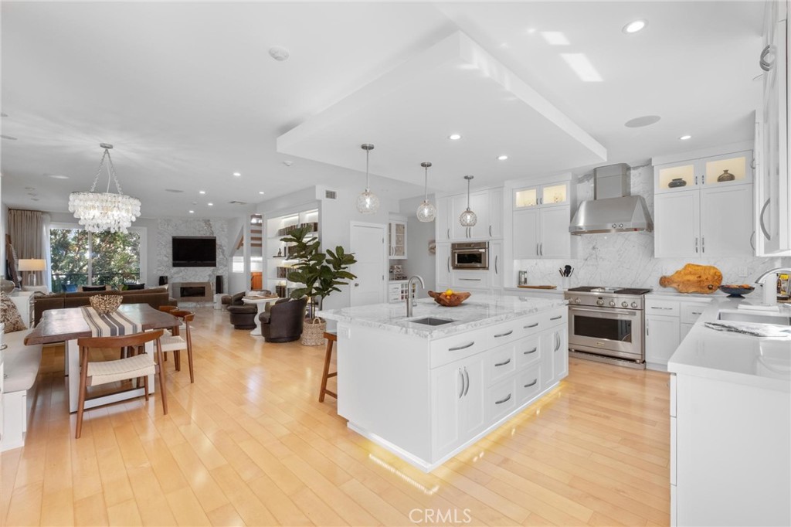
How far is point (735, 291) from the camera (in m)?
3.69
